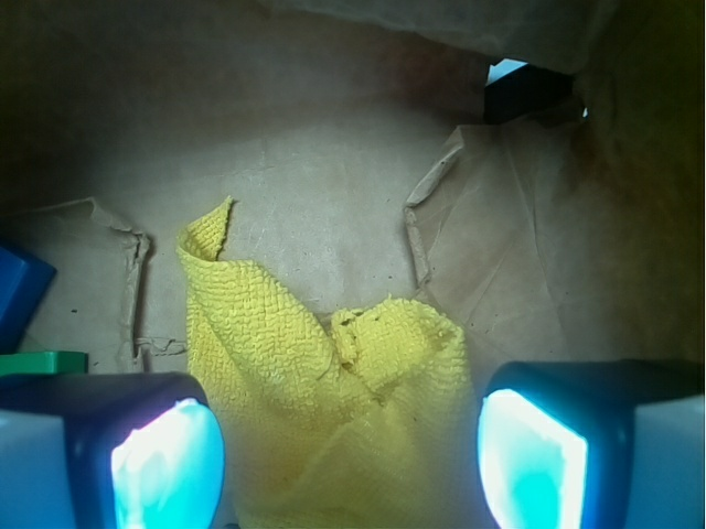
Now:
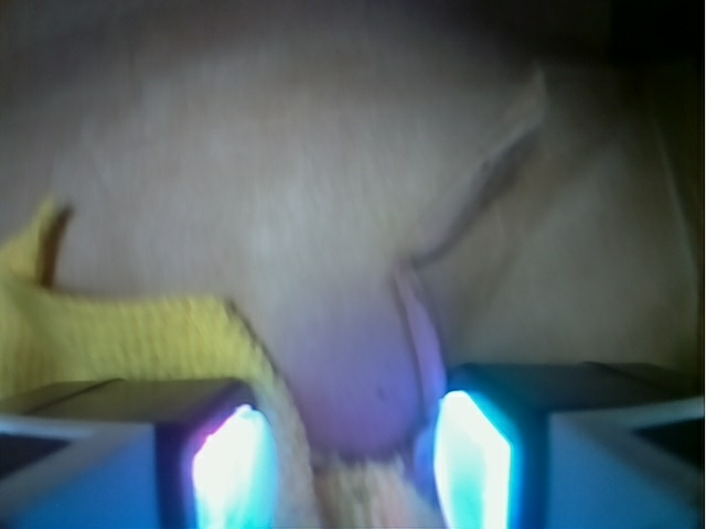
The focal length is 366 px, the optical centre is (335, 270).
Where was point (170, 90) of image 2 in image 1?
[280, 145]
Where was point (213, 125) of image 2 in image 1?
[301, 160]
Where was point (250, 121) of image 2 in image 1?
[317, 158]
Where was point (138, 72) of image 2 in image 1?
[263, 137]
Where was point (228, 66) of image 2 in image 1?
[305, 134]
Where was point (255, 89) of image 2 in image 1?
[318, 144]
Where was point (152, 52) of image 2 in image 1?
[269, 127]
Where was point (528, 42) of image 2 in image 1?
[437, 115]
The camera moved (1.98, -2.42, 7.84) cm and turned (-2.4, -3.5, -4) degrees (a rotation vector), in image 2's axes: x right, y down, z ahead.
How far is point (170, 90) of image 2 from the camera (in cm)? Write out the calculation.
Same point in image 1: (280, 145)
Lens distortion: small
Corrected for the turn = (280, 145) rotated by (2.4, 3.5, 4) degrees = (311, 126)
Disparity in x = 311 − 170 = 141 px
Pixels from centre = 311 − 335 = -24 px
Depth = (focal length × move right − pixels from centre × move ahead) / disparity = (366 × 1.98 − (-24) × 7.84) / 141 = (724.68 − (-188.16)) / 141 = 912.84 / 141 = 6.5 cm
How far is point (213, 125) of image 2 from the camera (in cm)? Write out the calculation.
Same point in image 1: (301, 160)
Lens distortion: small
Corrected for the turn = (301, 160) rotated by (2.4, 3.5, 4) degrees = (331, 142)
Disparity in x = 331 − 213 = 118 px
Pixels from centre = 331 − 335 = -4 px
Depth = (focal length × move right − pixels from centre × move ahead) / disparity = (366 × 1.98 − (-4) × 7.84) / 118 = (724.68 − (-31.36)) / 118 = 756.04 / 118 = 6.4 cm
